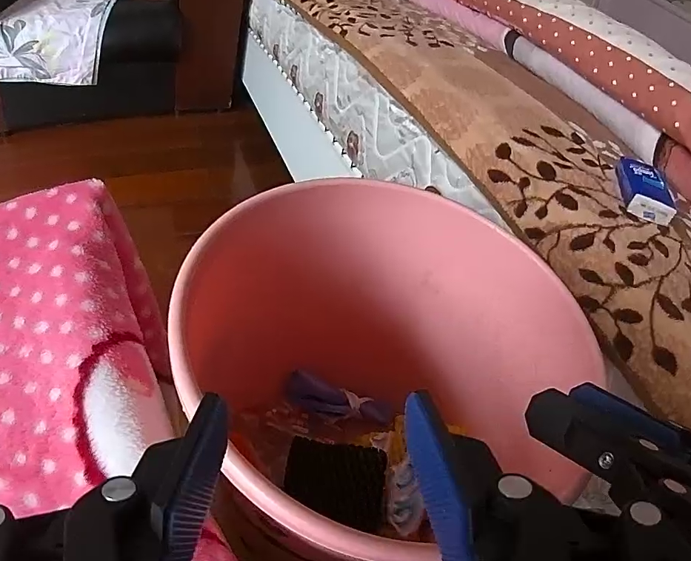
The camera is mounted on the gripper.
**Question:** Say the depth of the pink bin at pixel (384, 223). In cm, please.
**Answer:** 31.6 cm

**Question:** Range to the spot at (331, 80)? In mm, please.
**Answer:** 806 mm

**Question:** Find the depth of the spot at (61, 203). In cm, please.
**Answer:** 26.2 cm

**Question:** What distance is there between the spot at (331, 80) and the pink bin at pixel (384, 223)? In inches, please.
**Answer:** 23.6 in

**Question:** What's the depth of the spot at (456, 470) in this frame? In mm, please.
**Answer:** 84 mm

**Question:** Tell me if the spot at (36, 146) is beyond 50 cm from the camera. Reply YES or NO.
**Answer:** YES

